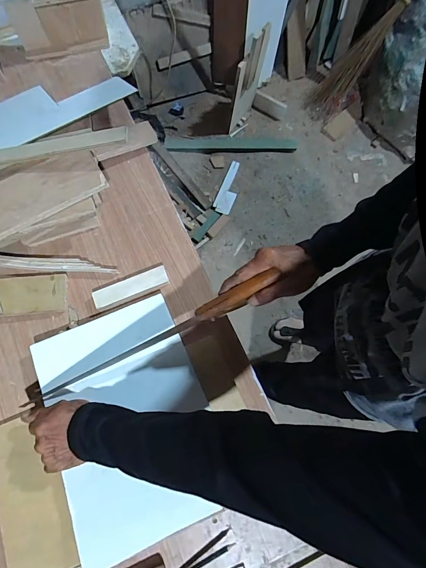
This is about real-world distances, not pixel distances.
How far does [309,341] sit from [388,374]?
0.839 metres

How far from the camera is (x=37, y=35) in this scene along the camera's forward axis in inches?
27.16

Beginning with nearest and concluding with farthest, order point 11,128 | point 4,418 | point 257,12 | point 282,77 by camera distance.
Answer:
point 4,418, point 11,128, point 257,12, point 282,77

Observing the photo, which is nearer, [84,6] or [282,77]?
[84,6]

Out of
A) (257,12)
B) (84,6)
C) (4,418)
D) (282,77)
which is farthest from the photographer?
(282,77)

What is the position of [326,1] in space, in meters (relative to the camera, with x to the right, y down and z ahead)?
(0.540, -1.365, 1.566)

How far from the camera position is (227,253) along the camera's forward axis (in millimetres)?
1416

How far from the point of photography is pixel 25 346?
0.533 m

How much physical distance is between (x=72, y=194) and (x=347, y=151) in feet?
4.819

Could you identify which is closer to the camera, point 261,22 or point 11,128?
point 11,128

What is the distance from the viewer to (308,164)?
5.154ft

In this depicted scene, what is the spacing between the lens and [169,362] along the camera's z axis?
1.716ft

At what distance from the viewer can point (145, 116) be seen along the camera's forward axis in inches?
60.79

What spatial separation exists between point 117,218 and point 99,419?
1.218ft

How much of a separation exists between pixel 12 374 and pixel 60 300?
5.72 inches

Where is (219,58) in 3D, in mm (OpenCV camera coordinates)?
(29, -1143, 1599)

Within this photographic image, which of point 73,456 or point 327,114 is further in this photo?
point 327,114

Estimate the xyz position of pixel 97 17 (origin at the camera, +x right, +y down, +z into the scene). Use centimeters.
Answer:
(-25.9, -59.6, 68.0)

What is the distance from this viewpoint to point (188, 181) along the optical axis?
152.0 centimetres

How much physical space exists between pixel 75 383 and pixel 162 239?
29.9 centimetres

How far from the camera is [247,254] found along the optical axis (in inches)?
56.34

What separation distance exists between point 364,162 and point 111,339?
5.012 feet

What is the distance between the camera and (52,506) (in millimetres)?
453
